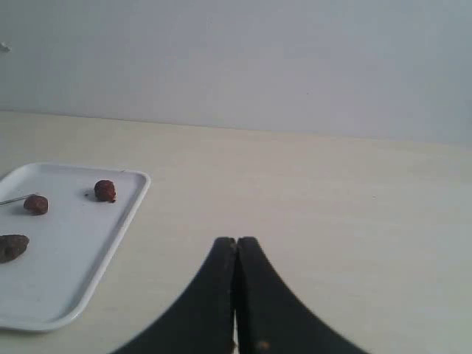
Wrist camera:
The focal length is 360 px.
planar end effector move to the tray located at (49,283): 17.9cm to the left / 16.1cm down
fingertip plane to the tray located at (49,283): 19.4cm
